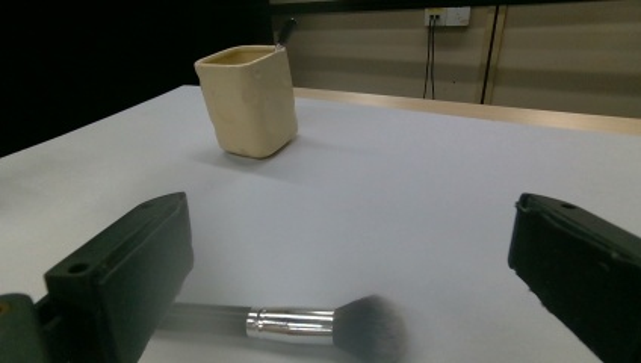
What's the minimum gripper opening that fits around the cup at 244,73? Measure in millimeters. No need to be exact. 96
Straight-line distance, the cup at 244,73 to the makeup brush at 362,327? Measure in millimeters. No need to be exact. 252
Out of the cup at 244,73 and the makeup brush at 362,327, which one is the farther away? cup
